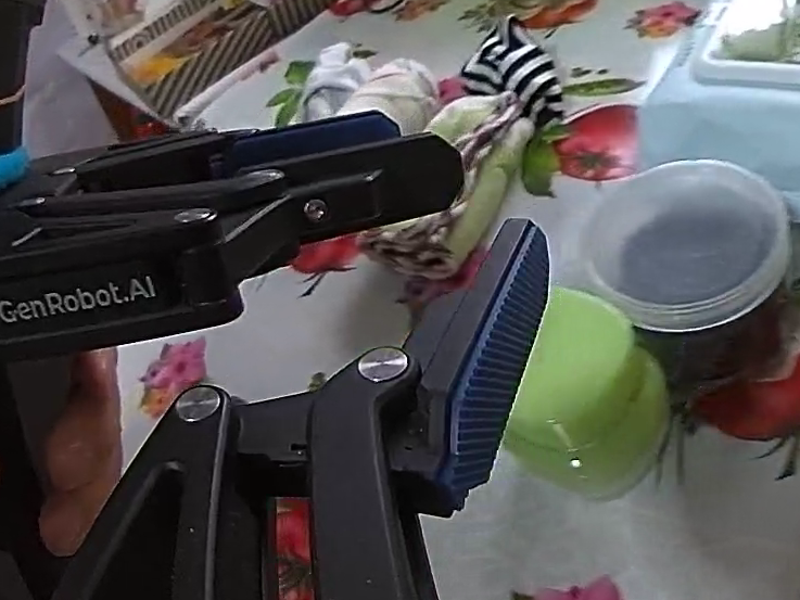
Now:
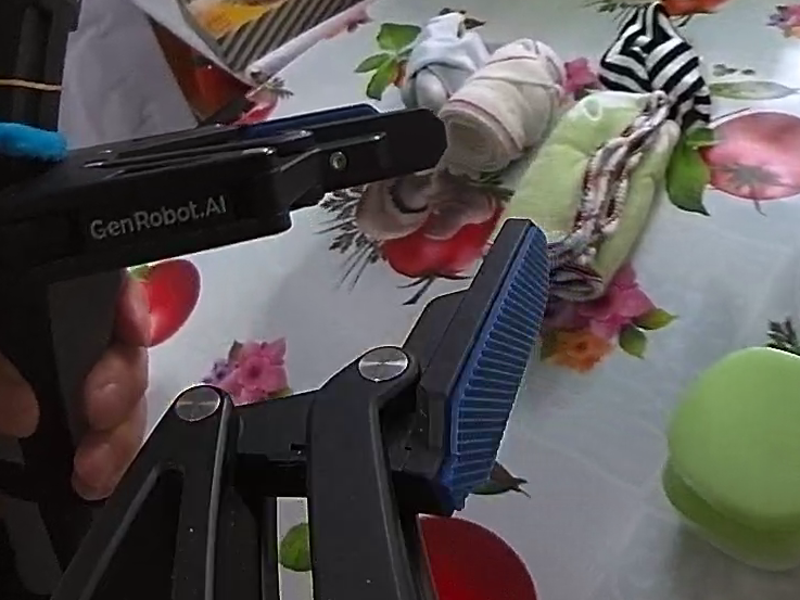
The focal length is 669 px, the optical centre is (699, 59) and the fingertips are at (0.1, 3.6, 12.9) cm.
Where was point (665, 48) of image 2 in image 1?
[517, 54]
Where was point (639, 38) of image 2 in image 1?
[496, 48]
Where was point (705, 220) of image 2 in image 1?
[551, 202]
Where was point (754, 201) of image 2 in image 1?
[596, 182]
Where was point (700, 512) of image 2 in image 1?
[531, 453]
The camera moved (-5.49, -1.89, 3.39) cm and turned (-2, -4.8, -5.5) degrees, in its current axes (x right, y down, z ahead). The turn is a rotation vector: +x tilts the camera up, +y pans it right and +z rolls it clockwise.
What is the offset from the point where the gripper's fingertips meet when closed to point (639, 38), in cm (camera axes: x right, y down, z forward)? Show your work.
Match in image 1: (496, 48)
Lens distortion: too large to triangulate
Depth ≈ 36.3 cm
Right of the camera = (x - centre x) * depth / focal length = (639 - 699) * 36.3 / 669 = -3.3 cm
Down from the camera = (y - centre y) * depth / focal length = (38 - 59) * 36.3 / 669 = -1.1 cm
Offset = (right, down, depth) - fingertips = (-3.3, -1.1, 36.3) - (0.1, 3.6, 12.9) = (-3.4, -4.7, 23.4) cm
Would closing now pinch that exact spot? no
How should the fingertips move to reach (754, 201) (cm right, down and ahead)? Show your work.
Match in image 1: (596, 182)
Lens distortion: small
Corrected for the turn = (596, 182) rotated by (2, 4.8, 5.5) degrees = (643, 149)
Parallax in x = 643 - 754 = -111 px
Pixels from centre = 643 - 699 = -56 px
Depth = (focal length * move right - pixels from centre * move ahead) / parallax = (669 * (-5.49) - (-56) * 3.39) / (-111) = (-3672.81 - (-189.84)) / (-111) = -3482.97 / (-111) = 31.4 cm
Right of the camera ≈ 2.7 cm
Down from the camera ≈ 6.8 cm
Offset = (right, down, depth) - fingertips = (2.7, 6.8, 31.4) - (0.1, 3.6, 12.9) = (2.6, 3.2, 18.5) cm
Would closing now pinch that exact spot? no
